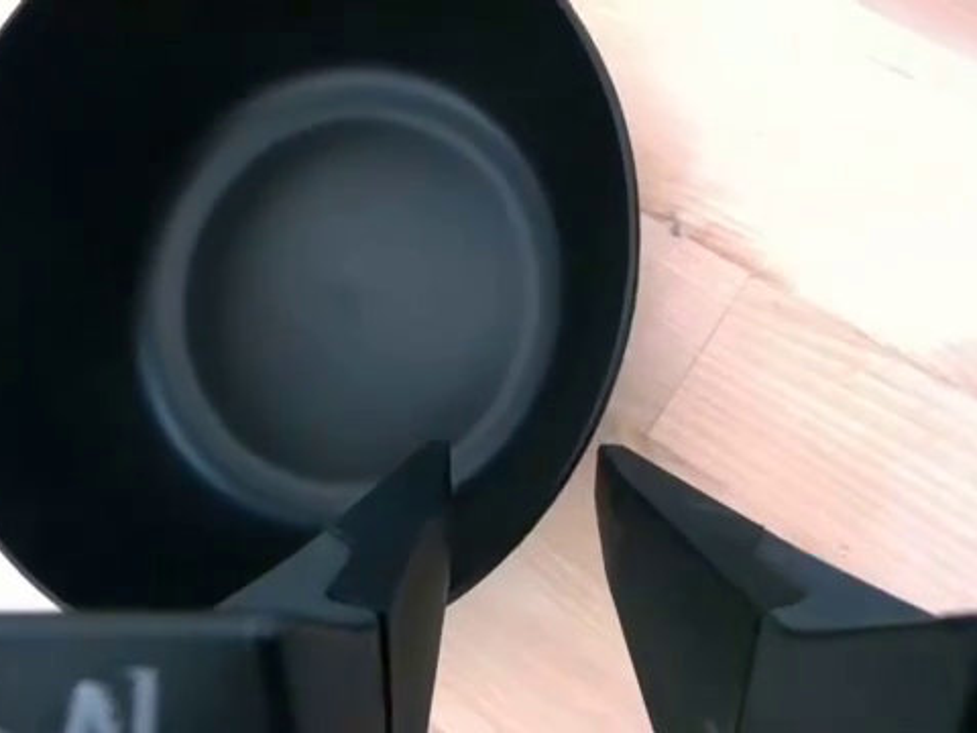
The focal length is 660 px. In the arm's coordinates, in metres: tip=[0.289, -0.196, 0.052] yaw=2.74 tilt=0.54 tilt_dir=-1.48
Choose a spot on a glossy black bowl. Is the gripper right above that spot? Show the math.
Glossy black bowl: pixel (273, 265)
Where the gripper would land: (550, 477)
Offset right in the picture: about -0.088 m
Offset up in the picture: about 0.058 m
Picture right, in the arm's axes = (cos(yaw), sin(yaw)) = (cos(2.74), sin(2.74)) = (-0.920, 0.391)
Picture up, in the arm's axes = (-sin(yaw), cos(yaw)) = (-0.391, -0.920)
Move = offset right * picture right + offset up * picture up = -0.088 * (-0.920, 0.391) + 0.058 * (-0.391, -0.920) = (0.058, -0.088) m
Target = tip + move = (0.289, -0.196) + (0.058, -0.088) = (0.347, -0.284) m
Length of the move = sqrt(0.058^2 + (-0.088)^2) = 0.105 m
Lined up (within 0.02 m)? 0.105 >= 0.02, so no
